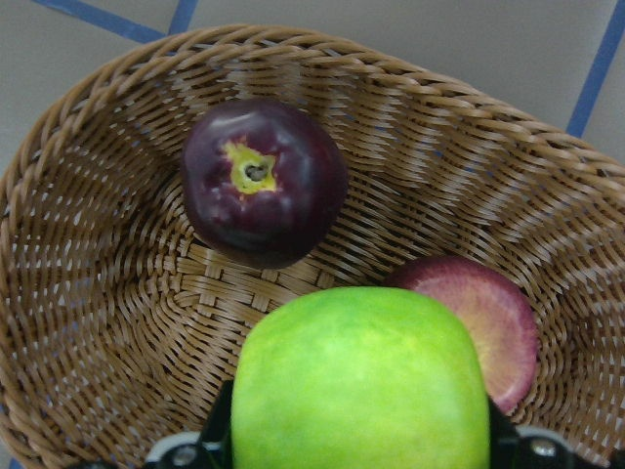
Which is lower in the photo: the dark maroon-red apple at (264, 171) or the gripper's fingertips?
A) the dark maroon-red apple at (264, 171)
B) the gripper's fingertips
B)
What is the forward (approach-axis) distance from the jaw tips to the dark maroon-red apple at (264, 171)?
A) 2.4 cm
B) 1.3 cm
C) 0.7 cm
A)
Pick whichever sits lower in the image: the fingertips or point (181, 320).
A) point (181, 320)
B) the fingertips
B)
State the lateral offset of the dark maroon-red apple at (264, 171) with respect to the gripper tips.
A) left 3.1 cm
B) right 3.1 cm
A)
